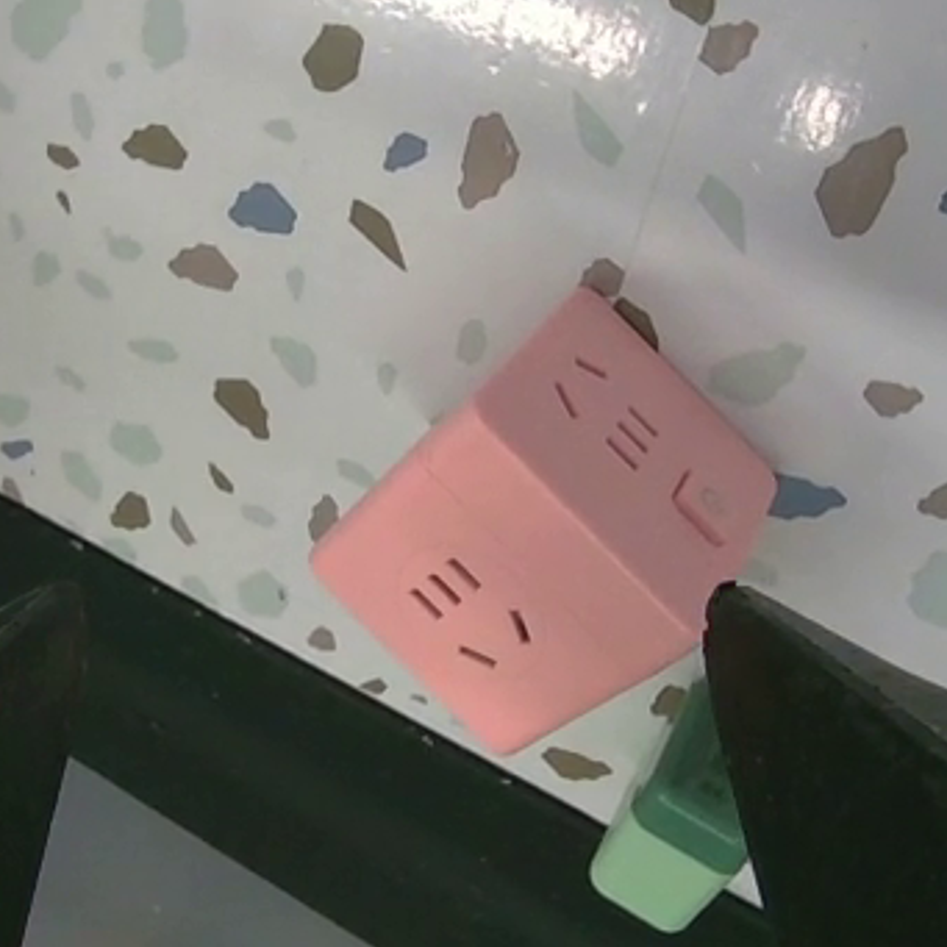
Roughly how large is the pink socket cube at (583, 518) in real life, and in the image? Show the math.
True span ≈ 8.0 cm
Endpoints: (421, 677), (705, 400)
Span in the image = √((705 - 421)² + (677 - 400)²) = 397 px
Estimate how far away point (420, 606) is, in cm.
21.1
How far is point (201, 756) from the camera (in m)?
0.379
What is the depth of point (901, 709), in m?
0.097
